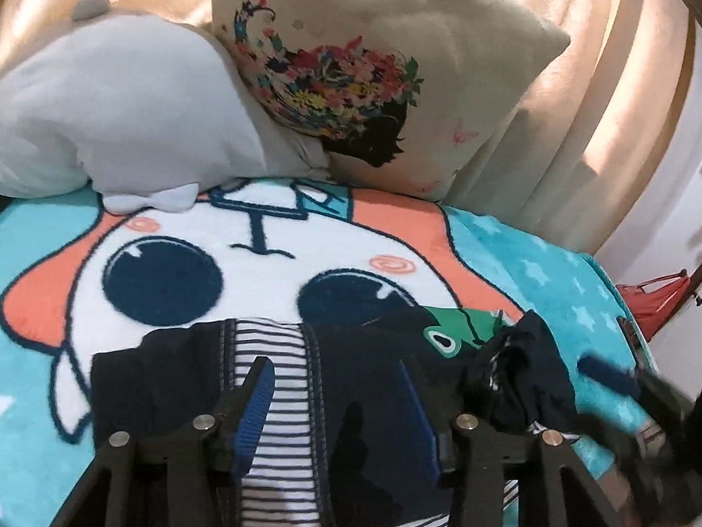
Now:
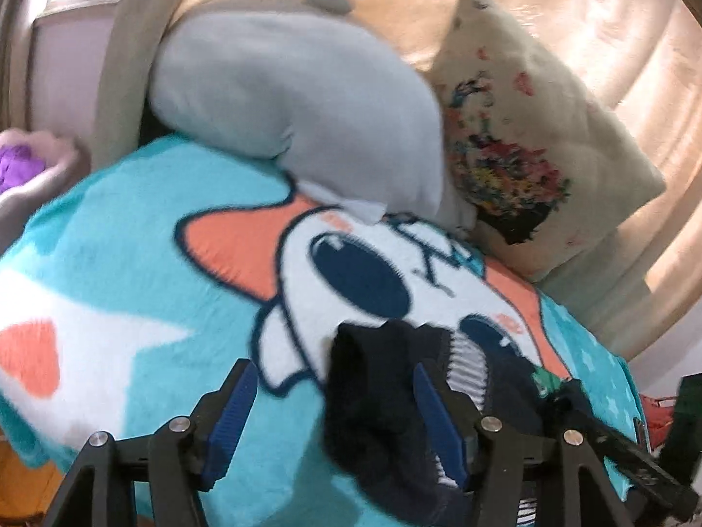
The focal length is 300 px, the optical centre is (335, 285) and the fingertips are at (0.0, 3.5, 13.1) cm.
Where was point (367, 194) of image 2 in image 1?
[169, 180]
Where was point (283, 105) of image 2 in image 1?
[60, 136]
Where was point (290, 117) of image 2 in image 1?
[73, 143]
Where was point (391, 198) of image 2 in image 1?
[197, 172]
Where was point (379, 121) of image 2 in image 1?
[141, 102]
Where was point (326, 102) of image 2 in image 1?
[85, 114]
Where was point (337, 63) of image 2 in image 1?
[87, 68]
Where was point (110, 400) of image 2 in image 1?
out of view
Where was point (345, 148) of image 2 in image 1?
[121, 148]
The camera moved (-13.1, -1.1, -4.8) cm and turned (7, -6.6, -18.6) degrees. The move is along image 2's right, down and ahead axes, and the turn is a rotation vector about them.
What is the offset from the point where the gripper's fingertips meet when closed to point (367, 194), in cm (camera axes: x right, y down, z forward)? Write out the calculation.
Match in image 1: (169, 180)
Lens distortion: too large to triangulate
Depth by eye ≈ 31.9 cm
Right of the camera ≈ 3.5 cm
Down from the camera ≈ -10.0 cm
From the fingertips = (right, down, depth) − fingertips = (3.5, -10.0, 31.9) − (0.0, 3.5, 13.1) = (3.5, -13.5, 18.8) cm
Between the fingers? no
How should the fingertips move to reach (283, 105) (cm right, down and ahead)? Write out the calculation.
Match in image 1: (60, 136)
Lens distortion: too large to triangulate
Depth by eye ≈ 25.3 cm
Right of the camera ≈ -5.1 cm
Down from the camera ≈ -17.6 cm
From the fingertips = (right, down, depth) − fingertips = (-5.1, -17.6, 25.3) − (0.0, 3.5, 13.1) = (-5.1, -21.1, 12.2) cm
Between the fingers? no
